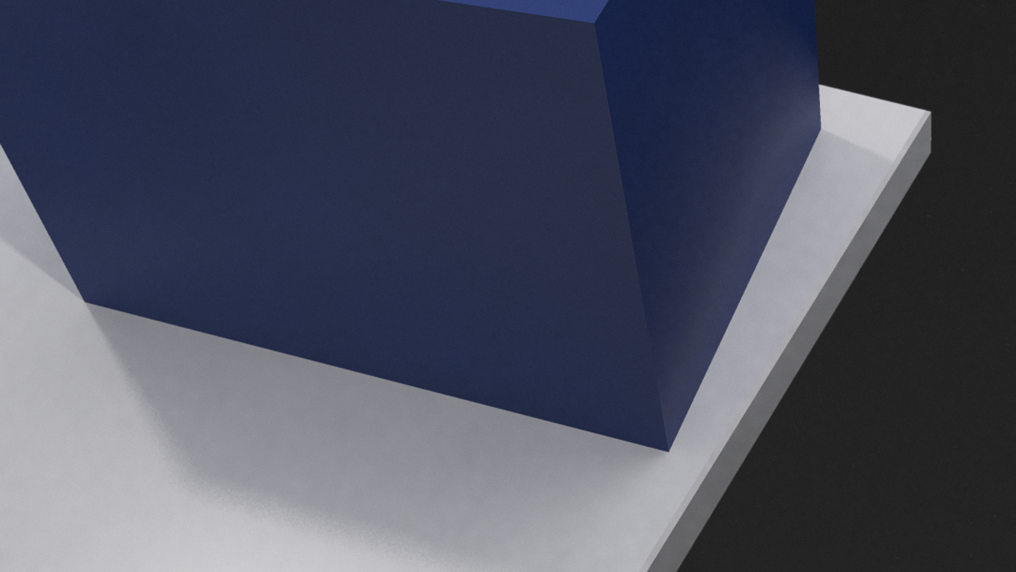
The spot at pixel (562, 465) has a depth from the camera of 676mm.
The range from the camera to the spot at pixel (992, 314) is 1837mm.
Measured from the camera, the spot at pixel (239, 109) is 626mm away.
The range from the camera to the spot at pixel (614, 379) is 650mm.
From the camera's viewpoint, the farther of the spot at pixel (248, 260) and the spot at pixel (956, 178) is the spot at pixel (956, 178).
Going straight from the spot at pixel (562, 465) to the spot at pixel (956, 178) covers 1425mm.
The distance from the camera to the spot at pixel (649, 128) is 576mm.
